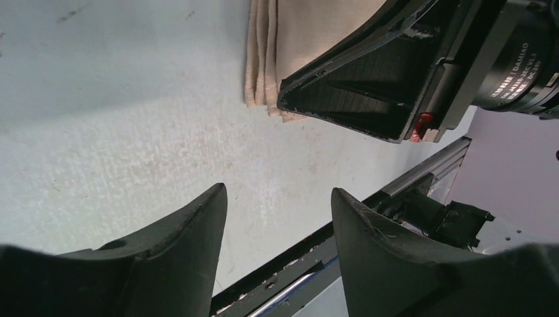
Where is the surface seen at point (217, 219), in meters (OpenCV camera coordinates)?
(-0.028, 0.027, 0.128)

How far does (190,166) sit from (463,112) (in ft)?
0.588

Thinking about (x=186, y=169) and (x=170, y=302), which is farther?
(x=186, y=169)

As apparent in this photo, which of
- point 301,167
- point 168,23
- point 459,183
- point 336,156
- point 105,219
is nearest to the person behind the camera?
point 168,23

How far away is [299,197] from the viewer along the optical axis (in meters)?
0.320

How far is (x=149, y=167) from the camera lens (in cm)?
18.8

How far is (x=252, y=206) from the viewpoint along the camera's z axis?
0.894ft

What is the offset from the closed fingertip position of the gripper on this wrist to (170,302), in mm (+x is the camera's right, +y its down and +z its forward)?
(-28, 20, -75)

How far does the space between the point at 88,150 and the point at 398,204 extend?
493 mm

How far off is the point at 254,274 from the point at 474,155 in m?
0.676

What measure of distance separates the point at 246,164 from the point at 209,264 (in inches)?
5.42

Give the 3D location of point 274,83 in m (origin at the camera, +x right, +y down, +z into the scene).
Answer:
(-0.005, -0.061, 0.227)

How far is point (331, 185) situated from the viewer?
0.357 m

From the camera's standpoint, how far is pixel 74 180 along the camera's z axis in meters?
0.162

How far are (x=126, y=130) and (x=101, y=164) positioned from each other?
0.083 ft

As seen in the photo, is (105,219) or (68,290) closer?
(68,290)

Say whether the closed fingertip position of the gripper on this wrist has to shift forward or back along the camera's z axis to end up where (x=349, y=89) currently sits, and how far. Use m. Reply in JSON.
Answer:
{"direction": "forward", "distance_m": 0.022}

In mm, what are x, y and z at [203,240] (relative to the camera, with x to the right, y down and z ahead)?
(-28, 30, 104)

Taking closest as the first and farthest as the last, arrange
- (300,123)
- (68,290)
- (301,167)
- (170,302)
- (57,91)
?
(68,290) → (170,302) → (57,91) → (300,123) → (301,167)

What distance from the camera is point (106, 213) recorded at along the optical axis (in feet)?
0.596

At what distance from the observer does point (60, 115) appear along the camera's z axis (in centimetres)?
14.5

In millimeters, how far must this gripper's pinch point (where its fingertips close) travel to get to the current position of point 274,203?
147

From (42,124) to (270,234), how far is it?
0.225 metres

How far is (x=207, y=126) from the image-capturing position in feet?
0.671

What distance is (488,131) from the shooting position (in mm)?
684

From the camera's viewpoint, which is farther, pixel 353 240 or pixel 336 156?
pixel 336 156

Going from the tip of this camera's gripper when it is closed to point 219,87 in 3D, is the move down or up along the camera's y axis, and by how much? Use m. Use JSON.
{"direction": "up", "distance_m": 0.068}
